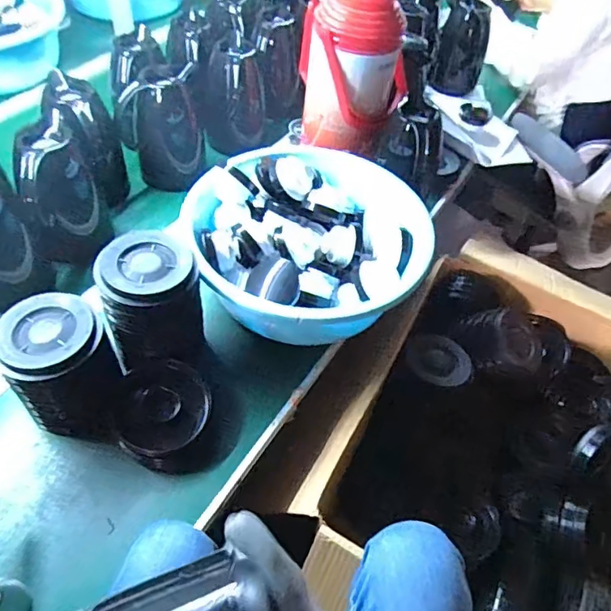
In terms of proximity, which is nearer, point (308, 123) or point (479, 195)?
point (308, 123)

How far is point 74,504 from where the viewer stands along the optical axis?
2.034 ft

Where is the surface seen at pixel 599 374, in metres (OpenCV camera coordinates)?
(0.553, 0.131, 0.977)

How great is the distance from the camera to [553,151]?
1.30 meters

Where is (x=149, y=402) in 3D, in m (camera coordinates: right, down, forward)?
(-0.203, 0.126, 0.675)

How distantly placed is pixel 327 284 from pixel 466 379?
288 mm

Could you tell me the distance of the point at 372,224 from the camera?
0.86 metres

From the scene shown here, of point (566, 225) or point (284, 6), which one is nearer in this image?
point (284, 6)

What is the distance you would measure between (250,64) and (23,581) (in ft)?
2.98

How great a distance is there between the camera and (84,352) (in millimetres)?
591

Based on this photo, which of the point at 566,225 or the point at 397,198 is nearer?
the point at 397,198

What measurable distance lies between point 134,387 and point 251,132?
62.9cm

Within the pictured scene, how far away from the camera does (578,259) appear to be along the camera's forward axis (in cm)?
146.1

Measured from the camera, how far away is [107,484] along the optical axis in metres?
0.64

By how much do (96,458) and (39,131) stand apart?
52.9 cm

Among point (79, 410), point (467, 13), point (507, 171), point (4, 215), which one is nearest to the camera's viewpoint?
point (79, 410)

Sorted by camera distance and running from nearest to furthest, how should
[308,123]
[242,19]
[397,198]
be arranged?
[397,198] < [308,123] < [242,19]

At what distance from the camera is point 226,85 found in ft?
3.22

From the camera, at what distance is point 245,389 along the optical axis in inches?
27.80

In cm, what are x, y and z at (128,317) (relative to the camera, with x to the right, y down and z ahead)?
(-23.2, 1.5, 68.1)

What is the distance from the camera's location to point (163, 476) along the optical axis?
0.65 metres

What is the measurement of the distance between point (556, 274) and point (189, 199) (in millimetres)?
738

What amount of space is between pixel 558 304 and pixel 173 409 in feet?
2.39
